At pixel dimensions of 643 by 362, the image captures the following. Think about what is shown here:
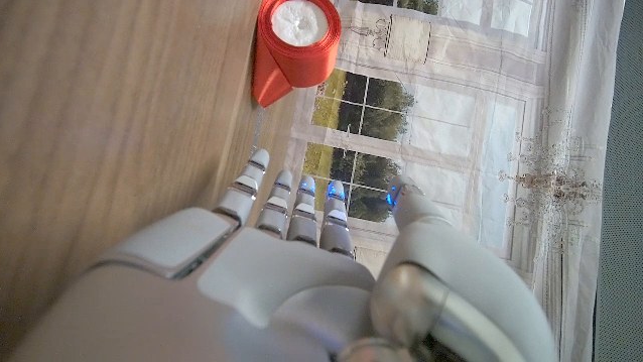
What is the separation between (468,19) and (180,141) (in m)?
0.78

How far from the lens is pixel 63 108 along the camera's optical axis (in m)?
0.08

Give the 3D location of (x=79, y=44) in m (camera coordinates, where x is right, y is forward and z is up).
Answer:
(-0.085, 0.082, 0.044)

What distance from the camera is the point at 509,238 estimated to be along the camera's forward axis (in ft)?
1.85

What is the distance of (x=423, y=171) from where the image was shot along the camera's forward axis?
57.0 centimetres

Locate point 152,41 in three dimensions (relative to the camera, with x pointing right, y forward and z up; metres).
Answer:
(-0.082, 0.113, 0.062)

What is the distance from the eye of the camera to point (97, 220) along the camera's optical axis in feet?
0.33

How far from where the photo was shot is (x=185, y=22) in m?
0.13

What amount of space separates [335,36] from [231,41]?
0.10 meters

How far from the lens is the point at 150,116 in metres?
0.12

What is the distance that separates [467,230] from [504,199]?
0.13 m

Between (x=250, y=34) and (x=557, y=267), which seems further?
(x=557, y=267)

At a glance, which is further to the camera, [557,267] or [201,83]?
[557,267]

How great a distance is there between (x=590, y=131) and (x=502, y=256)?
40.3 cm

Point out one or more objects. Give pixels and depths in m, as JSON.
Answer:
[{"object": "spool", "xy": [296, 44], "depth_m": 0.233}]

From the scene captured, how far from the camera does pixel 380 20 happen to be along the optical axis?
61.4 cm

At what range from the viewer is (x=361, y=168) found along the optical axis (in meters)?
0.57

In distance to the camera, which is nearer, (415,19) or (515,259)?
(515,259)
